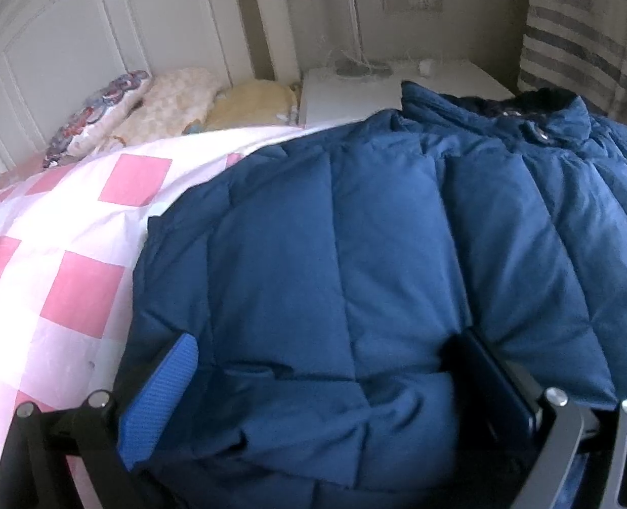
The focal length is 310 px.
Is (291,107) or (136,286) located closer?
(136,286)

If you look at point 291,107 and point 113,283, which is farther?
point 291,107

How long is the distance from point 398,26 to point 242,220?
0.862 meters

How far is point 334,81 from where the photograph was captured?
2.270ft

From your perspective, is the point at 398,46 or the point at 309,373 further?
the point at 398,46

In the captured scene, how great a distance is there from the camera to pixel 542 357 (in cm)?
8.4

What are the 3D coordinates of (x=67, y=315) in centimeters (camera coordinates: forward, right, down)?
(16.3, -17.1, 4.3)

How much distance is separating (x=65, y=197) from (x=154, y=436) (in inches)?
9.97

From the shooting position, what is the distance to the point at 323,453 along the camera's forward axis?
7.8 cm

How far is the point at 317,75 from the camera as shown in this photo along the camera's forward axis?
73.7 cm

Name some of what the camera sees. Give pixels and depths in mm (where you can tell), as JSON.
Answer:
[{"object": "white bedside cabinet", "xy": [353, 90], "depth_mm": 640}, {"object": "striped curtain", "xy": [622, 64]}, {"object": "white headboard", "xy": [90, 29]}, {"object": "large blue quilted puffer jacket", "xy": [379, 241], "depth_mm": 116}]

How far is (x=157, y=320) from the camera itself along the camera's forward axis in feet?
0.378

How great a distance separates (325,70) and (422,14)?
331mm

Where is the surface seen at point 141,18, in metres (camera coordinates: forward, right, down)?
(0.596, -0.502, -0.662)

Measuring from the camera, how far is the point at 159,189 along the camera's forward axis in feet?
0.786

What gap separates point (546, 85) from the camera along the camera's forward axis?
1.644 feet

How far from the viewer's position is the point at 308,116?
0.586m

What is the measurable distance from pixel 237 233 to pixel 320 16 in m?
0.824
